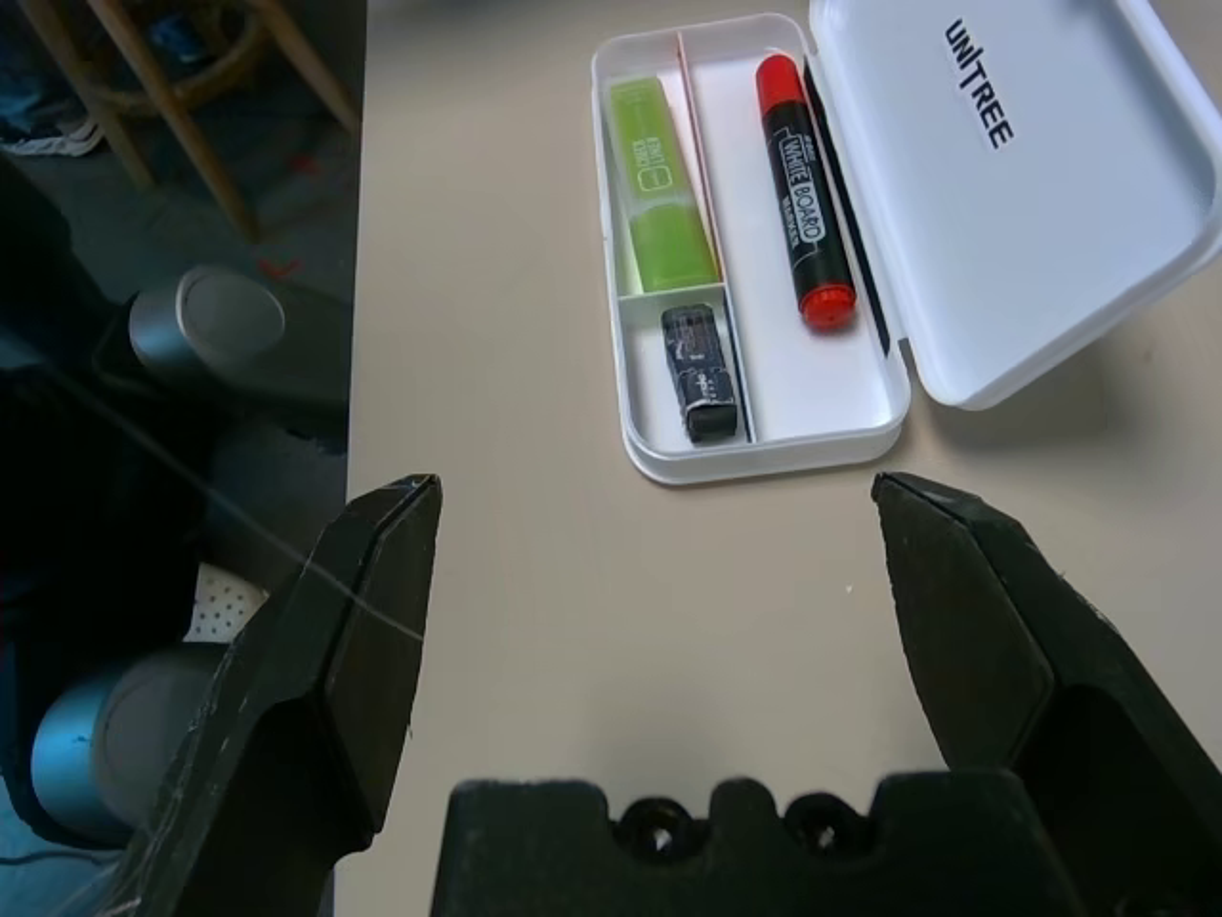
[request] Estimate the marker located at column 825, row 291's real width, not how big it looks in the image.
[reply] 1.6 centimeters
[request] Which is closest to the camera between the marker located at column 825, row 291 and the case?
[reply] The case
